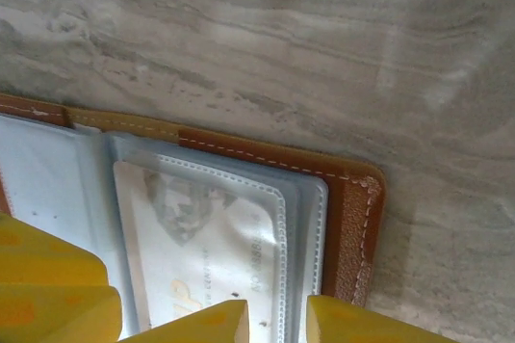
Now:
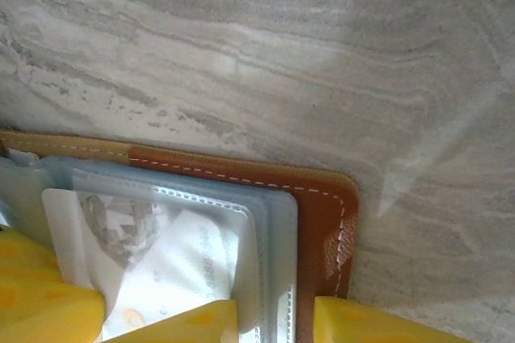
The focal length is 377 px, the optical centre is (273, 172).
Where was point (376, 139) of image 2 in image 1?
[420, 113]
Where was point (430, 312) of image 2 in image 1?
[472, 286]
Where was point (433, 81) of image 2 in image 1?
[476, 56]
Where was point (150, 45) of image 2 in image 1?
[211, 33]
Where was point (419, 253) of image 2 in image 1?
[461, 226]
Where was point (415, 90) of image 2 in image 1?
[458, 65]
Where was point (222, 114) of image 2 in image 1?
[274, 94]
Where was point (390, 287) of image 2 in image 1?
[432, 260]
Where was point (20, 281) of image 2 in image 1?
moved
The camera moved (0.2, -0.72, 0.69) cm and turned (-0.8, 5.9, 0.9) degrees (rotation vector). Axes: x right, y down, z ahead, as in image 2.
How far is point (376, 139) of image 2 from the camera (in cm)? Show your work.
Match in image 1: (420, 113)
Lens distortion: small
With the camera's turn undone = (420, 113) rotated by (0.8, -5.9, -0.9) degrees = (376, 108)
Parallax in y = 108 − 139 = -31 px
Pixels from centre = 108 − 172 = -64 px
Depth = (focal length × move down − pixels from centre × move ahead) ÷ parallax = (377 × (-0.72) − (-64) × 0.69) ÷ (-31) = (-271.44 − (-44.16)) ÷ (-31) = -227.28 ÷ (-31) = 7.3 cm
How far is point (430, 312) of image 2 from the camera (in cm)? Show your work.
Match in image 1: (472, 286)
Lens distortion: small
With the camera's turn undone = (472, 286) rotated by (0.8, -5.9, -0.9) degrees = (426, 272)
Parallax in y = 272 − 312 = -40 px
Pixels from centre = 272 − 172 = 100 px
Depth = (focal length × move down − pixels from centre × move ahead) ÷ parallax = (377 × (-0.72) − 100 × 0.69) ÷ (-40) = (-271.44 − 69) ÷ (-40) = -340.44 ÷ (-40) = 8.5 cm
